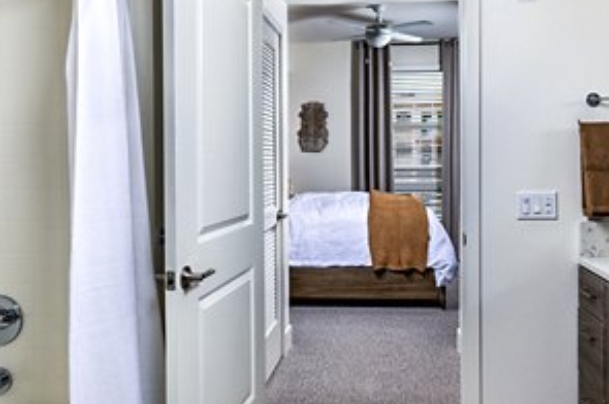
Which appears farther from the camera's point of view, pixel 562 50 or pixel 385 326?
pixel 385 326

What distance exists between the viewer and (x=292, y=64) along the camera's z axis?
646 cm

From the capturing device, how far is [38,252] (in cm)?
183

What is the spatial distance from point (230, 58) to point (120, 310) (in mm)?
919

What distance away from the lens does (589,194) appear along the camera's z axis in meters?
2.04

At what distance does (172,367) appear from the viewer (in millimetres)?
1564

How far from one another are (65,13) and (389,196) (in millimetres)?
3313

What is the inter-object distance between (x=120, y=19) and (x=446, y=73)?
4.99 meters

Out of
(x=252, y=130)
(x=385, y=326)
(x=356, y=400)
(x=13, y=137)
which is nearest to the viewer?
(x=13, y=137)

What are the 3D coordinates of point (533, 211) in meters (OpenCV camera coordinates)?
(0.97, 0.03, 2.18)

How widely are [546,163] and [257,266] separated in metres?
1.29

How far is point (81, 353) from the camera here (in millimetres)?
1504

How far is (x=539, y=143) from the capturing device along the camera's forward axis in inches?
85.0

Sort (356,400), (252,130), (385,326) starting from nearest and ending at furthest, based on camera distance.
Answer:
(252,130) → (356,400) → (385,326)

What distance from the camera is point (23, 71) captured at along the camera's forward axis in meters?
1.79

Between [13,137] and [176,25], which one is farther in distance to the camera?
[13,137]

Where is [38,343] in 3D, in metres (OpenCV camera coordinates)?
(-0.87, 0.46, 1.85)

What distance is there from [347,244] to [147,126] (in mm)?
2864

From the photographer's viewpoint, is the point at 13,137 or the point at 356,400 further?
the point at 356,400

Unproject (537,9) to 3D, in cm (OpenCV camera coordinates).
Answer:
(98, -81, 211)

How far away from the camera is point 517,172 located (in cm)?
218

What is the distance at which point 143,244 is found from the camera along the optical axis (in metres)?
1.65

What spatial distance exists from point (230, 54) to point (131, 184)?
0.60 m
